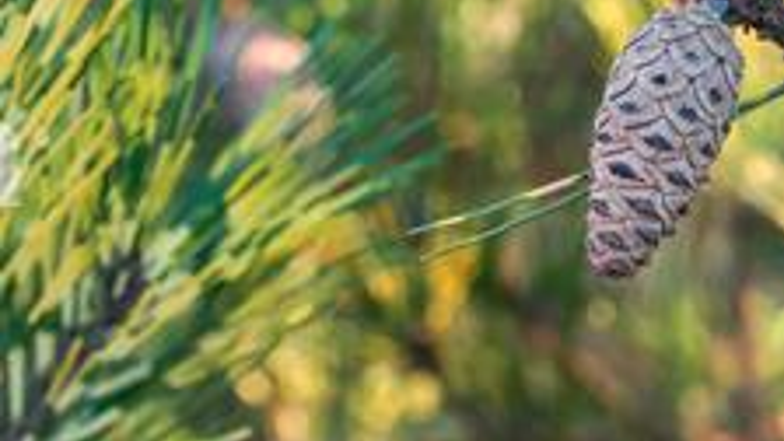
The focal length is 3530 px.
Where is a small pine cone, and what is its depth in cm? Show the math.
Position in the image: (659, 134)
Edges: (607, 274), (705, 1)
Size in the image = √((705 − 607)² + (274 − 1)²) = 290 px
True size ≈ 4.9 cm
Depth = focal length × true size ÷ size in the image = 3530 × 4.9 ÷ 290 = 59.6 cm
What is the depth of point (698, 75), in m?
0.598
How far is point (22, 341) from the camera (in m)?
0.716
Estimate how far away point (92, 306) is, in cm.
73.4
